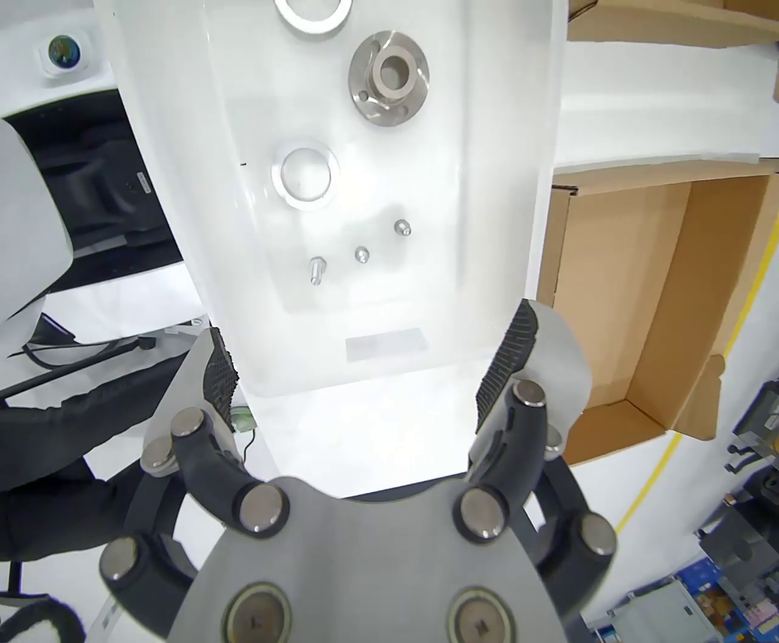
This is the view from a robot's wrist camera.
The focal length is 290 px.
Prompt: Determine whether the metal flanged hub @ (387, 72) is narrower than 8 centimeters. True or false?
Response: True.

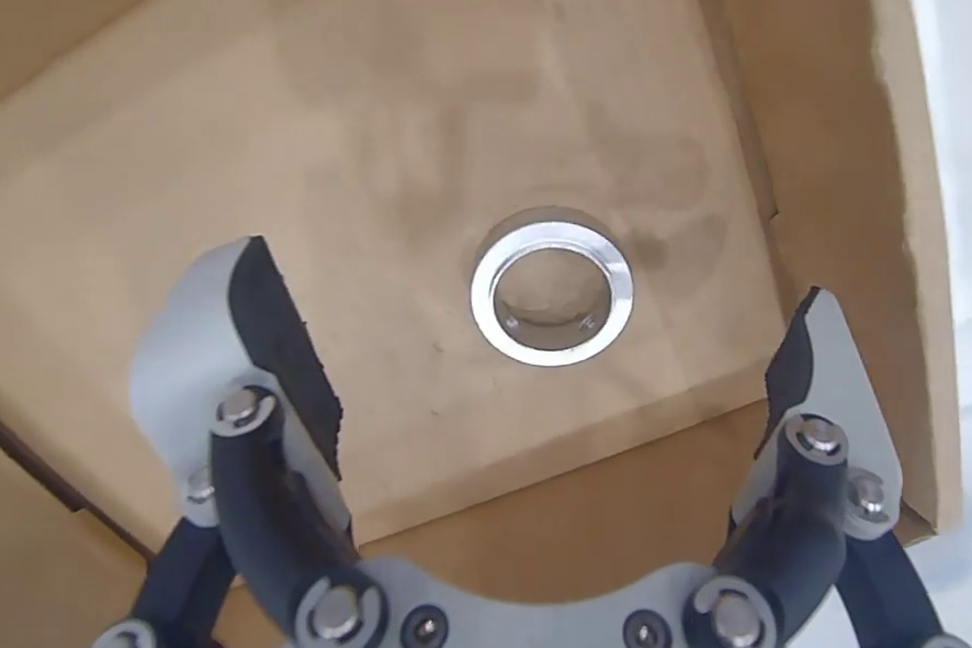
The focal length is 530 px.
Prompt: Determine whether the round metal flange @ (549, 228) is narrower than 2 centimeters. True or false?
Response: False.

